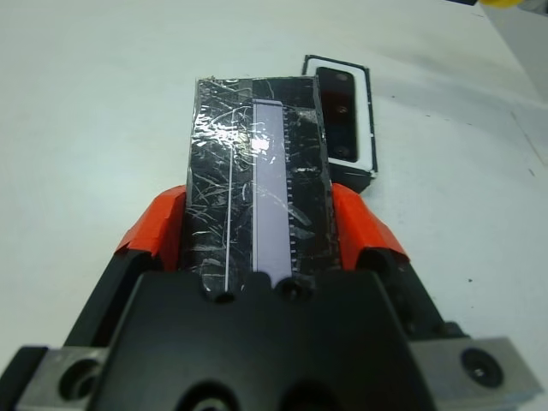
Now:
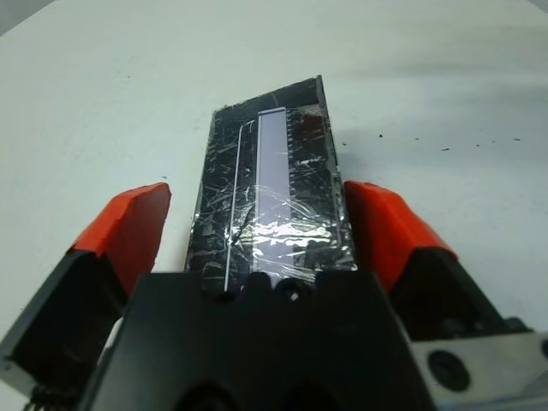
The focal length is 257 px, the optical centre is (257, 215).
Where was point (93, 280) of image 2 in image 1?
on the gripper
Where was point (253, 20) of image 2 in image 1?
out of view
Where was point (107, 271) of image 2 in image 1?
on the gripper
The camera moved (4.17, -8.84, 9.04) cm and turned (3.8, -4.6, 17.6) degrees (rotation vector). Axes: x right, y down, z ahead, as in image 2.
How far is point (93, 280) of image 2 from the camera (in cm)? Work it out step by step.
Same point in image 1: it moves with the camera, so can't triangulate
Estimated depth ≈ 7.5 cm
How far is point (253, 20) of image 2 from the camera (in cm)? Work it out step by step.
Same point in image 1: out of view, so can't triangulate
Estimated depth ≈ 26.5 cm
